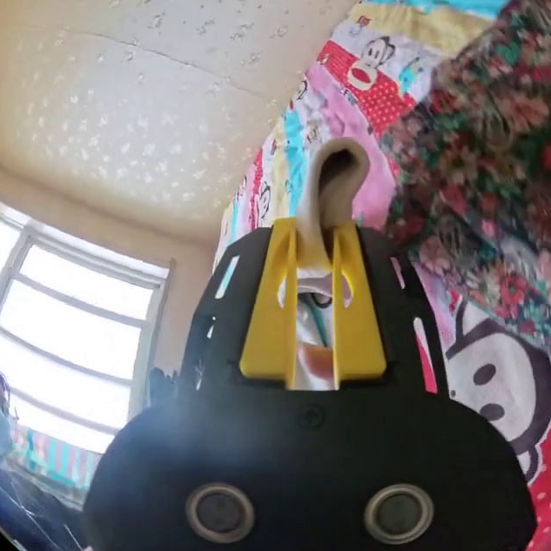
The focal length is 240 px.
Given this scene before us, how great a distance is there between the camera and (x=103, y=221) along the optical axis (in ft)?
5.88

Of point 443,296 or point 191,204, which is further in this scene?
point 191,204

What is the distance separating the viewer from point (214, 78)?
0.95 meters

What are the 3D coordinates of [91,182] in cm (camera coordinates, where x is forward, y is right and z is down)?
(153.1, -146.3, -63.5)

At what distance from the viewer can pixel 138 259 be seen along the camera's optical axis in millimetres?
1837

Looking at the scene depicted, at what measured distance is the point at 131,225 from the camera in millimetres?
1897

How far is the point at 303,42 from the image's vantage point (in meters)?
0.77

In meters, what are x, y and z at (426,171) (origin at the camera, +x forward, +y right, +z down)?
(0.171, 0.130, -0.087)

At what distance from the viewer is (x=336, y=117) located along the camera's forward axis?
57.9cm

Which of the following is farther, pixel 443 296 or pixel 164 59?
pixel 164 59

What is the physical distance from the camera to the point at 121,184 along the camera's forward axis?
1559mm

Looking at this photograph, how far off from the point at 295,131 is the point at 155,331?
62.49 inches

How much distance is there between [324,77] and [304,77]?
0.965 feet

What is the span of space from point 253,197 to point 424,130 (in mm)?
1028

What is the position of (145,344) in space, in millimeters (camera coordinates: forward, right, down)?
(1763, -1004, 557)

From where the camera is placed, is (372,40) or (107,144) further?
(107,144)

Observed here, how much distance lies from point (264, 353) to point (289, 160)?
0.87 metres

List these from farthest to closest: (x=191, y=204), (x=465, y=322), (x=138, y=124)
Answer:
(x=191, y=204) → (x=138, y=124) → (x=465, y=322)

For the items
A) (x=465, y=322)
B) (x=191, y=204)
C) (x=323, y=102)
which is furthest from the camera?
(x=191, y=204)

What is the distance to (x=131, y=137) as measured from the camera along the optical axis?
1.24m

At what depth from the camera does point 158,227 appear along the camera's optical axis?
1959 mm

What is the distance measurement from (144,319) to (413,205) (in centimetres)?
210.9

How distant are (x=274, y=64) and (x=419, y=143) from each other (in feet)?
3.72
